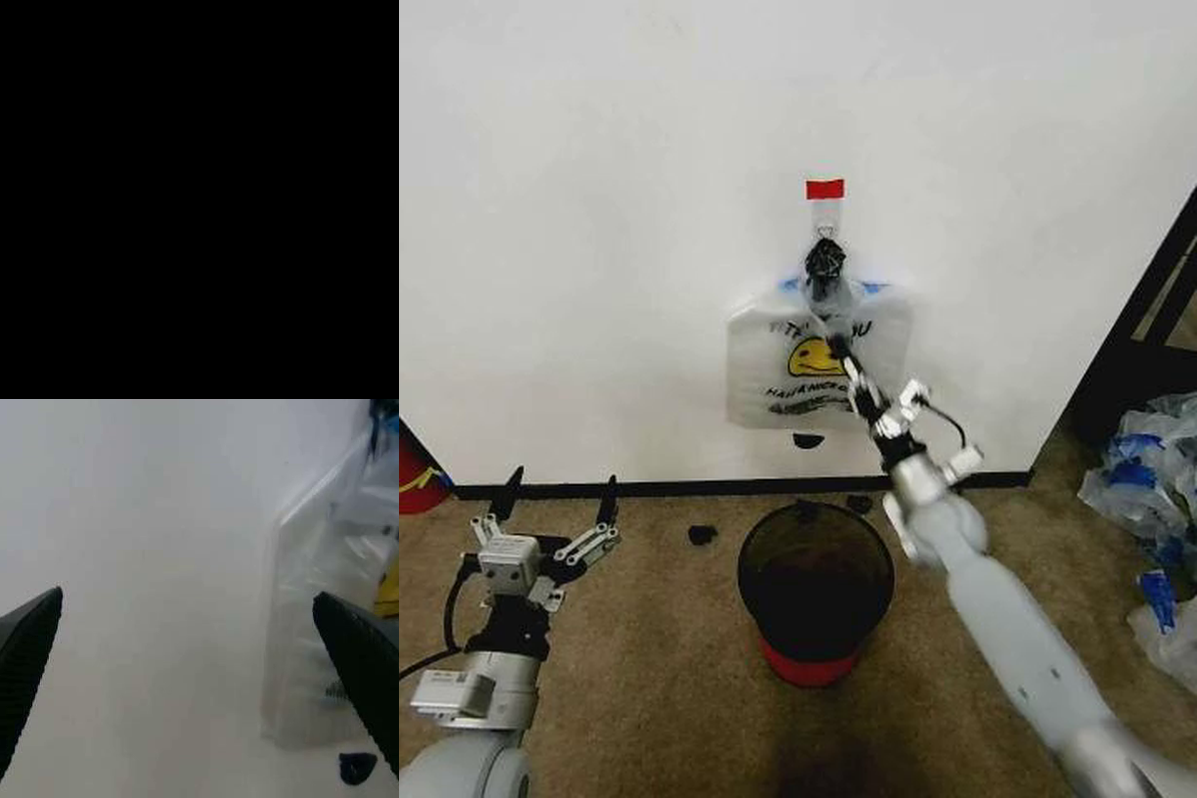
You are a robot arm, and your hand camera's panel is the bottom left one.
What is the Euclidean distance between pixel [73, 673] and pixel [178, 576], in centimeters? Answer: My estimate is 18.4 cm.
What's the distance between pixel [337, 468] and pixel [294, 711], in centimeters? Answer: Roughly 26.8 cm in a straight line.
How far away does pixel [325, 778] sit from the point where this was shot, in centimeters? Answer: It's 55.2 cm away.
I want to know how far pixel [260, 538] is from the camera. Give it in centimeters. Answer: 45.5 cm.
